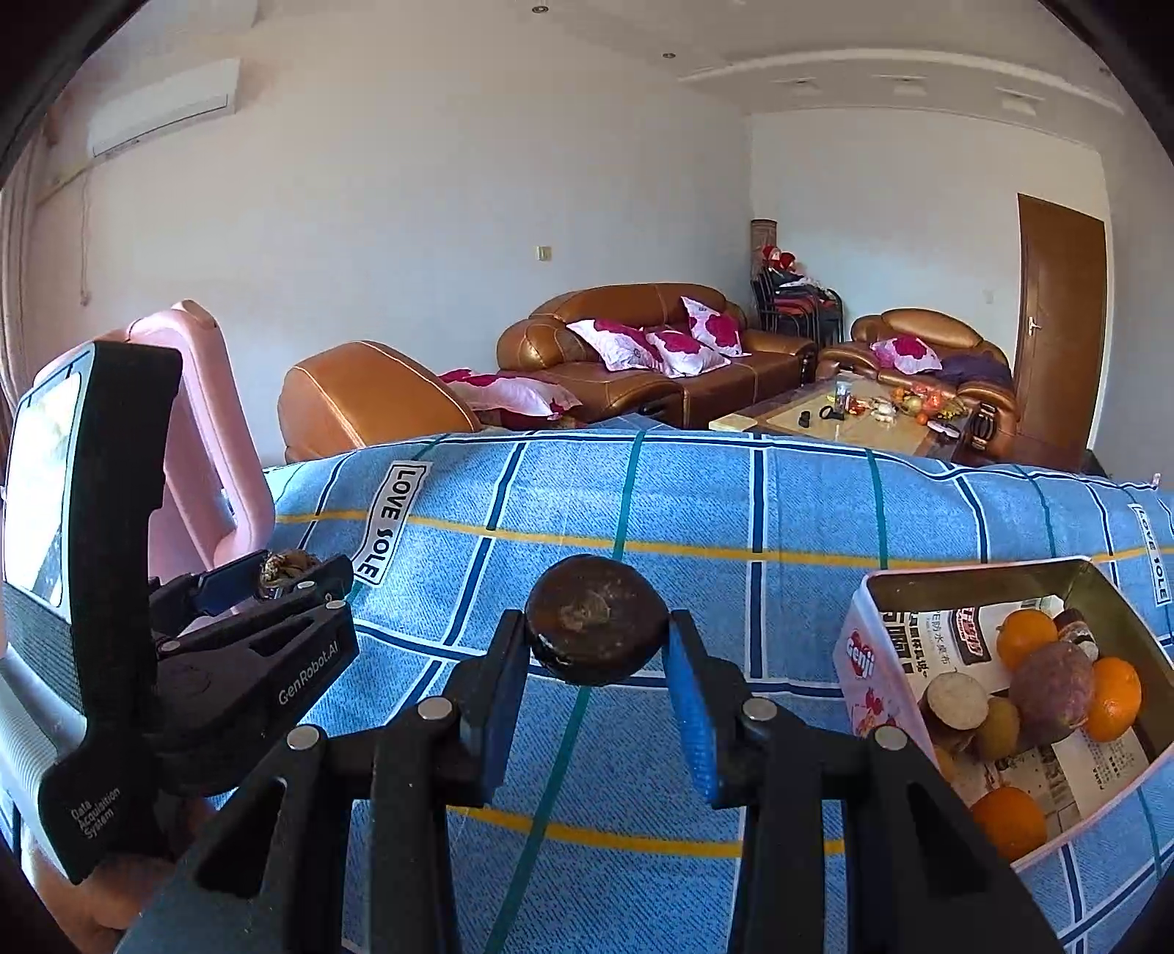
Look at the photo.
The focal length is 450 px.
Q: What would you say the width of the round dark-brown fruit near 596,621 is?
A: 36 mm
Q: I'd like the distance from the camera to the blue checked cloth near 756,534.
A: 245 mm
